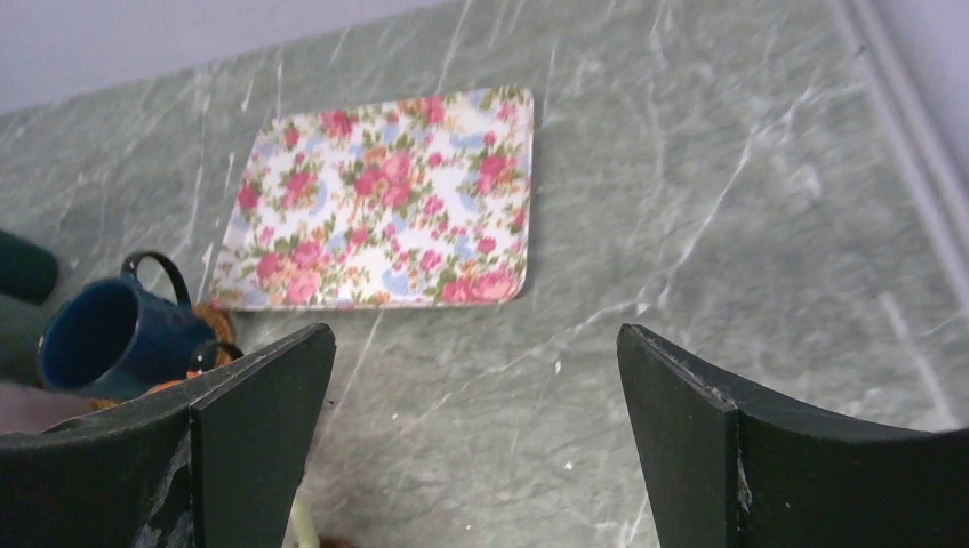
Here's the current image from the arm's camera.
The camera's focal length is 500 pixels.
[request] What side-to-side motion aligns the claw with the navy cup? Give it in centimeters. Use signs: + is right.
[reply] -31
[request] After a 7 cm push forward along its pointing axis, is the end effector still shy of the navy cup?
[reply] yes
